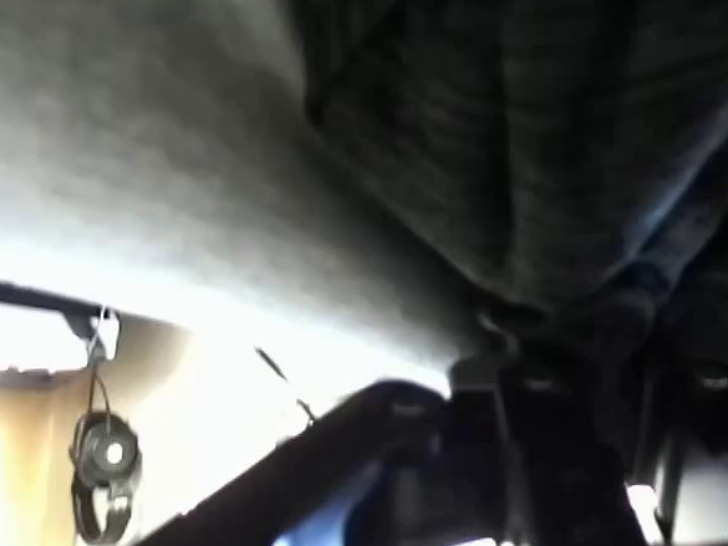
Q1. From the camera, how far is pixel (x=488, y=134)?
A1. About 0.123 metres.

Q2. Estimate the camera's range to pixel (x=181, y=265).
A2. About 0.140 metres.

Q3. Pixel (x=349, y=402) is how far from the camera?
A3. About 0.122 metres.

Q4. checking depth order, pixel (x=692, y=231) or pixel (x=727, y=541) nearer the camera?
A4. Pixel (x=727, y=541).

Q5. what is distance between pixel (x=349, y=402) and pixel (x=285, y=190)
A5. About 0.034 metres.

Q6. Give me the depth of pixel (x=285, y=190).
A6. About 0.136 metres.

Q7. Could you estimate how far pixel (x=479, y=126) is from the camera?
A7. About 0.123 metres.

